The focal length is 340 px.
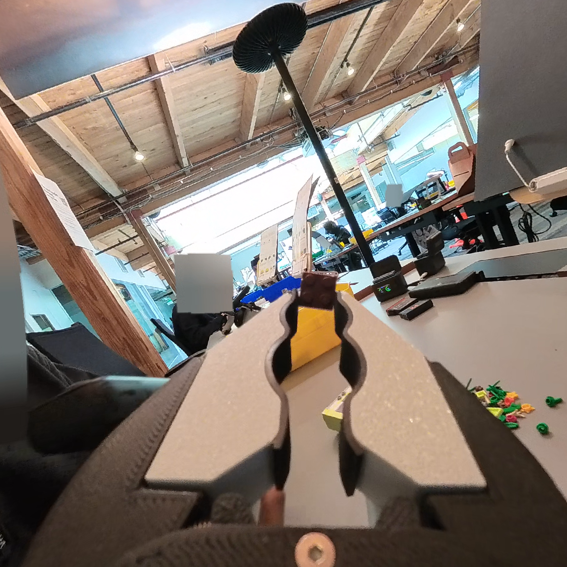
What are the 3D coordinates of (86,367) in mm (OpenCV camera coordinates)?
(-690, 320, 1247)

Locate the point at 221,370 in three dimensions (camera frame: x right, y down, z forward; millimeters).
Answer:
(-16, 25, 89)

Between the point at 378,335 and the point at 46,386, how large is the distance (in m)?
0.314

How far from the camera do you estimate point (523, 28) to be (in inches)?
15.93

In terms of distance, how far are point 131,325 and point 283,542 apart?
2098 mm

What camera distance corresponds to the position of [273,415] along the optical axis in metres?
0.074

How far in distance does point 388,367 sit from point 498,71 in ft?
1.737

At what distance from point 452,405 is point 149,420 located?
7.0 cm

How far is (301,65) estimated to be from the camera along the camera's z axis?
543.0cm

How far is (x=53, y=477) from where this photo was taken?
23.3 centimetres

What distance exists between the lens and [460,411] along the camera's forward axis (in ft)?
0.233

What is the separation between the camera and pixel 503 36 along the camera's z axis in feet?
1.434

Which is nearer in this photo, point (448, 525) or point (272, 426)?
point (448, 525)

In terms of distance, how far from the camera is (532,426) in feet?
0.720

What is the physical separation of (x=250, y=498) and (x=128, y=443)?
0.028m

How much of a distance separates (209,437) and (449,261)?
917 millimetres

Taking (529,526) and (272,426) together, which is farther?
(272,426)

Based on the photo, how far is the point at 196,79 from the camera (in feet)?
14.812

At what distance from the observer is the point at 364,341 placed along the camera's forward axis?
0.322 ft

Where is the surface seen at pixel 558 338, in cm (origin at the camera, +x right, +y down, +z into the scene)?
(27.8, 5.9, 30.5)
